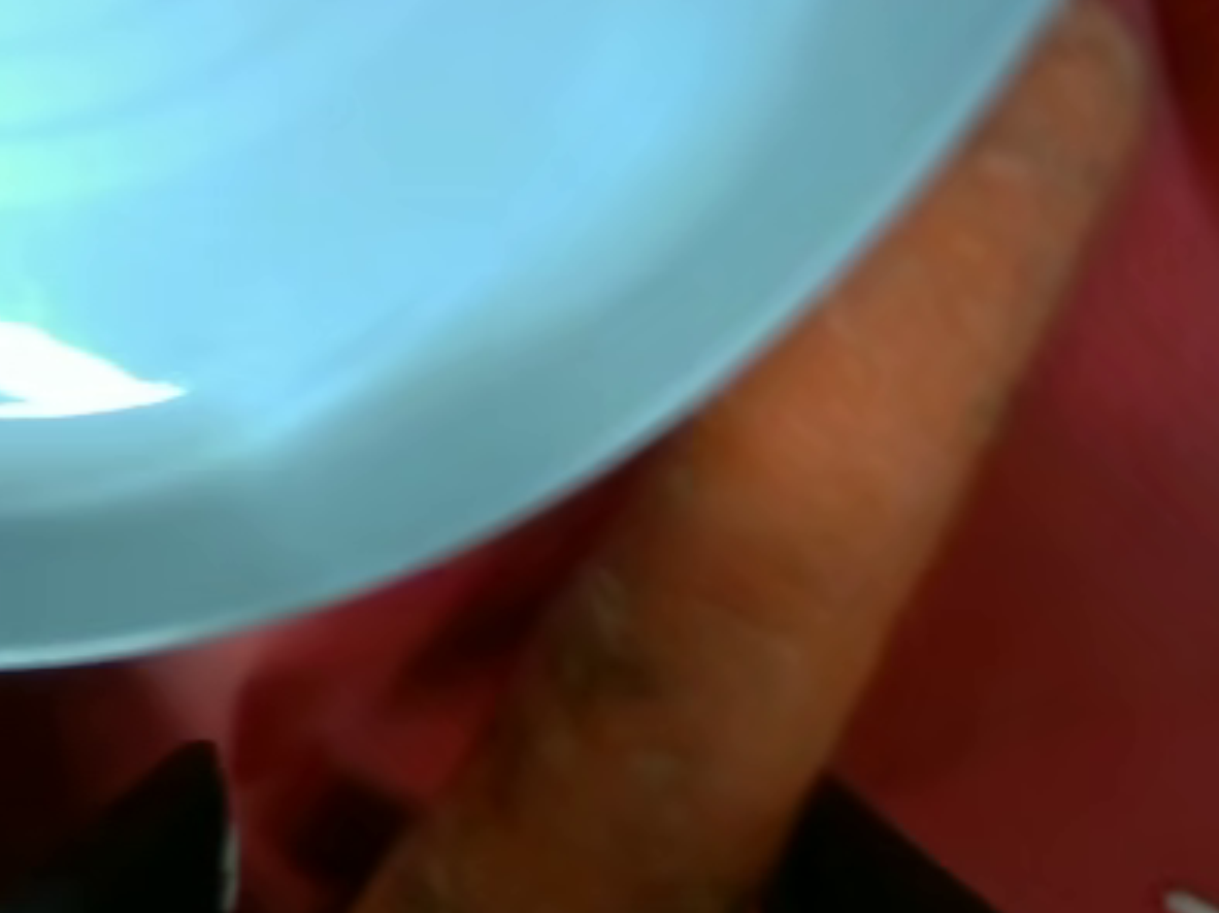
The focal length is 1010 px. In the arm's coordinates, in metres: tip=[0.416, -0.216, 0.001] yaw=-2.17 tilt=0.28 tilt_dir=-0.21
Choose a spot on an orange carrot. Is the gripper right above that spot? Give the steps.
Orange carrot: at (744, 620)
Spot straight below the gripper: (487, 793)
Error right in the picture ≈ 0.021 m
Error up in the picture ≈ 0.025 m
Picture right, in the arm's axes = (cos(yaw), sin(yaw)) = (cos(-2.17), sin(-2.17)) = (-0.564, -0.826)
Picture up, in the arm's axes = (-sin(yaw), cos(yaw)) = (0.826, -0.564)
Move = error right × picture right + error up × picture up = 0.021 × (-0.564, -0.826) + 0.025 × (0.826, -0.564) = (0.009, -0.031) m
New position = tip + move = (0.416, -0.216) + (0.009, -0.031) = (0.425, -0.247) m
Length of the move = √(0.009² + (-0.031)²) = 0.032 m
Lined up (within 0.02 m)? 0.032 ≥ 0.02, so no
